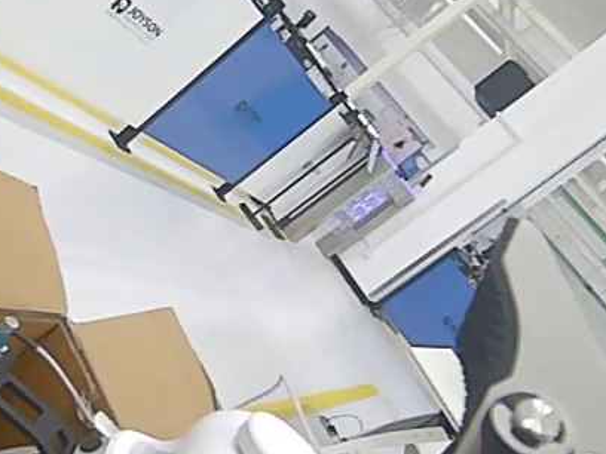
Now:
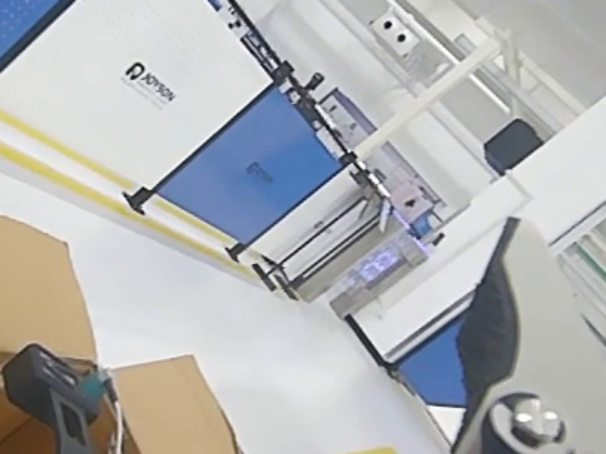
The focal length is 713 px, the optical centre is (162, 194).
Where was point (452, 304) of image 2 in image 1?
[438, 245]
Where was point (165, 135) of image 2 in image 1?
[152, 72]
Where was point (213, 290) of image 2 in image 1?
[197, 230]
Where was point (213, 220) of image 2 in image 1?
[199, 159]
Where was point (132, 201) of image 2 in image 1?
[118, 138]
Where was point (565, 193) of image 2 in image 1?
[553, 137]
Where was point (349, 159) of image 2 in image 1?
[339, 99]
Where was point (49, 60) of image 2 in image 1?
out of view
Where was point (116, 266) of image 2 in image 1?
[98, 208]
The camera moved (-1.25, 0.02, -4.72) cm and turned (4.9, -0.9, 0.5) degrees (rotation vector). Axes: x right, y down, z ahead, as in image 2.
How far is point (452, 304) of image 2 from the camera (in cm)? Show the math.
Same point in image 1: (438, 245)
Lens distortion: small
Corrected for the turn = (438, 245) rotated by (-4.9, 0.9, -0.5) degrees = (454, 305)
Parallax in x = 454 - 452 = 2 px, too small to triangulate
Depth ≈ 670.3 cm
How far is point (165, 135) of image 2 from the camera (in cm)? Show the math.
Same point in image 1: (152, 72)
Lens distortion: small
Corrected for the turn = (152, 72) rotated by (-4.9, 0.9, -0.5) degrees = (162, 134)
Parallax in x = 162 - 165 = -3 px, too small to triangulate
Depth ≈ 372.4 cm
